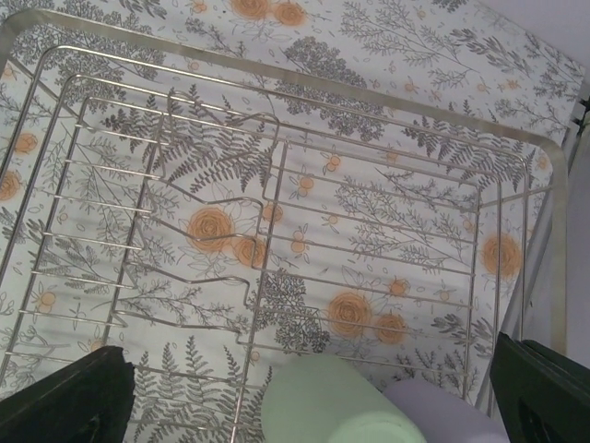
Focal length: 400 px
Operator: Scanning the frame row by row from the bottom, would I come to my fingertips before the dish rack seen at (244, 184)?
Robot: yes
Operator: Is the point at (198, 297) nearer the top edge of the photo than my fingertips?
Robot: yes
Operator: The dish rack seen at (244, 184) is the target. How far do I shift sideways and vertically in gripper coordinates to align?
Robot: 7.3 cm left, then 5.1 cm down
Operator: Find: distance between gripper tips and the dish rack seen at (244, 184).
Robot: approx. 28.7 cm
